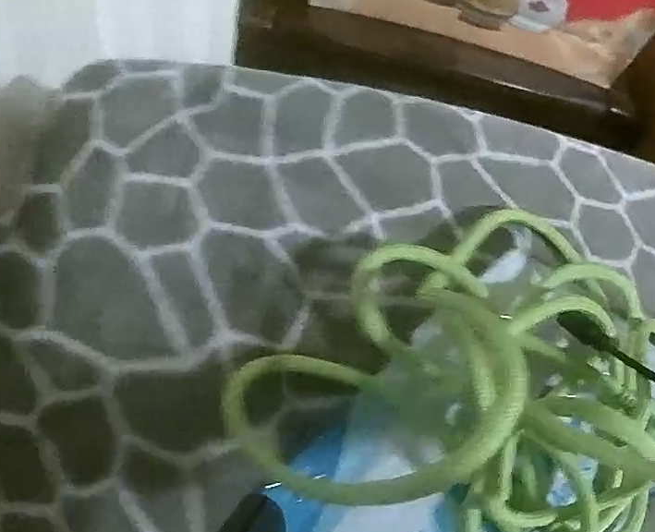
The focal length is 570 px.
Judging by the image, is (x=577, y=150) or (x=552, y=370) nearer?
(x=552, y=370)

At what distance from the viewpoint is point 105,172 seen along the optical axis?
0.189 metres

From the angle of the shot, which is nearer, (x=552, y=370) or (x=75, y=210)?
(x=552, y=370)

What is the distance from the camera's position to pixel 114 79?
0.209 metres

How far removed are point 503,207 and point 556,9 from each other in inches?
14.78

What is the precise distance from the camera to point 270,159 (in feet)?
0.655

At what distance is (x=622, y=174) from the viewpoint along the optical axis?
0.224 m

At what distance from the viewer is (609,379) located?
14.5 centimetres

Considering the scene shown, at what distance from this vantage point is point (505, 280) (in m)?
0.172

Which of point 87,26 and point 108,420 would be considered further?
point 87,26

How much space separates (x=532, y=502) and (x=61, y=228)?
170 millimetres

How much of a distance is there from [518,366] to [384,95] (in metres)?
0.146

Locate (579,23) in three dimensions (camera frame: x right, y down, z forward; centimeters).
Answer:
(22.5, -24.4, 48.1)

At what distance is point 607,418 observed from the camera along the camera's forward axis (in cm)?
11.9

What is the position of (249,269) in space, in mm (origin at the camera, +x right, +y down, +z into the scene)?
(-25, 1, 180)

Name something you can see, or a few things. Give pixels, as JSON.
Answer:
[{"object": "green cable", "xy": [517, 393]}]

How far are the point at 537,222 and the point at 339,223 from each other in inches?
2.83

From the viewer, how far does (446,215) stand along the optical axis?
0.652 ft
